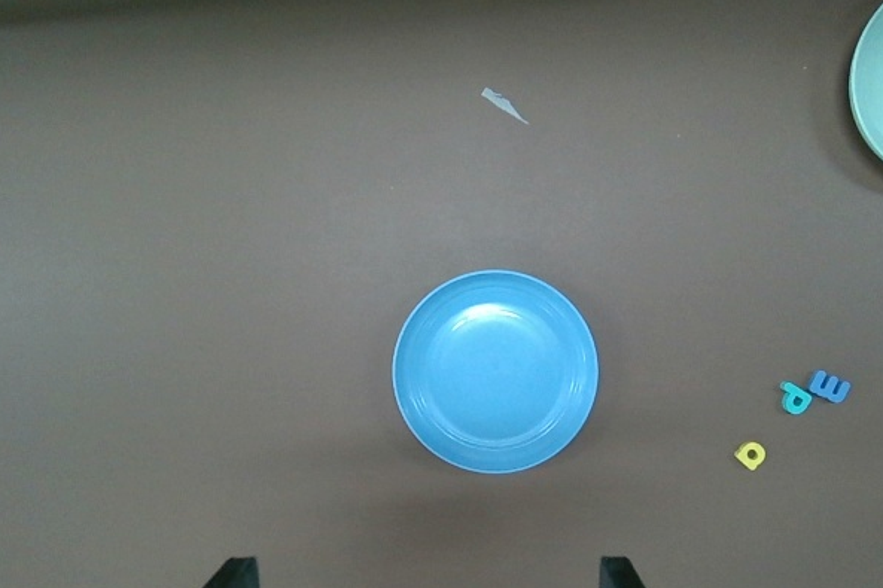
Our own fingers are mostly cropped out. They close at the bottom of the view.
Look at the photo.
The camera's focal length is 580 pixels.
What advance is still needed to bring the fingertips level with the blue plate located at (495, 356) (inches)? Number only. 16.2
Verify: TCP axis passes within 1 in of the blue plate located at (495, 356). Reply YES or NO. NO
